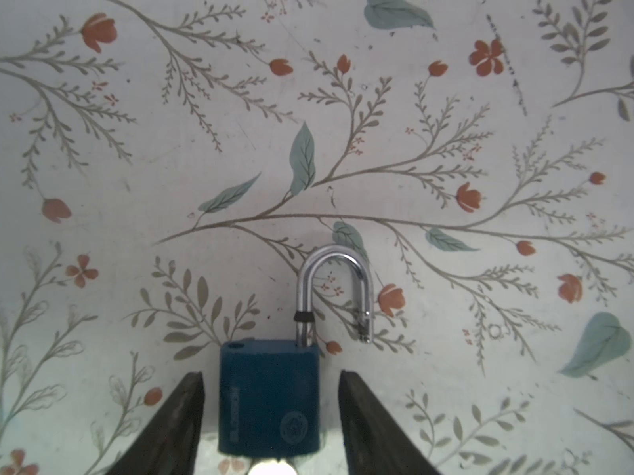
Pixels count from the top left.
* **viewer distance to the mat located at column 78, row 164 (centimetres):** 9.6
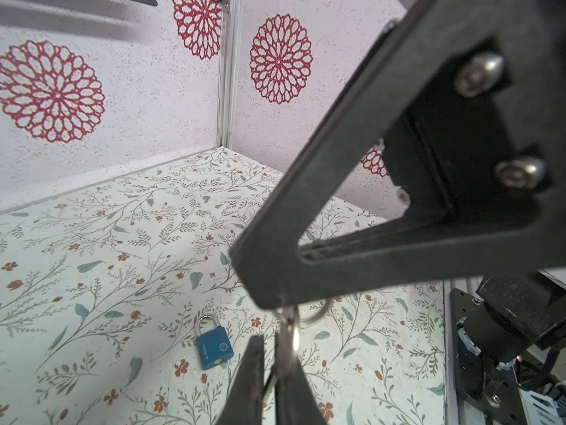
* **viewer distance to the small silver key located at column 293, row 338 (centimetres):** 7.9
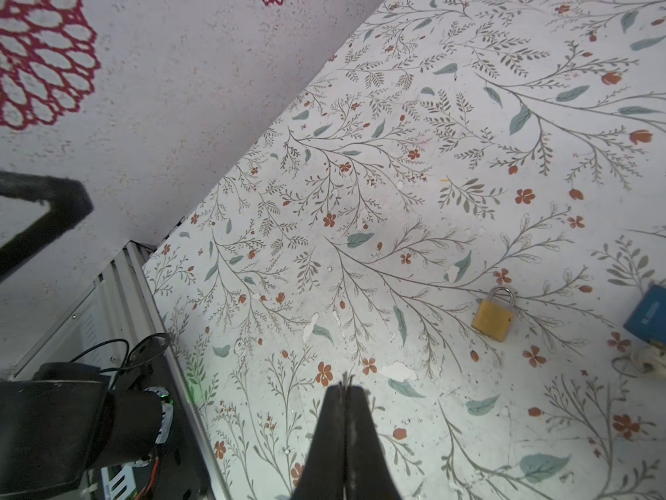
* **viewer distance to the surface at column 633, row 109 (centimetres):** 24.5
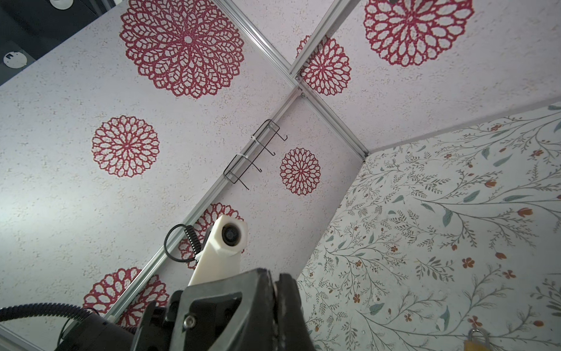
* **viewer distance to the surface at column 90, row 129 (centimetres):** 54.5
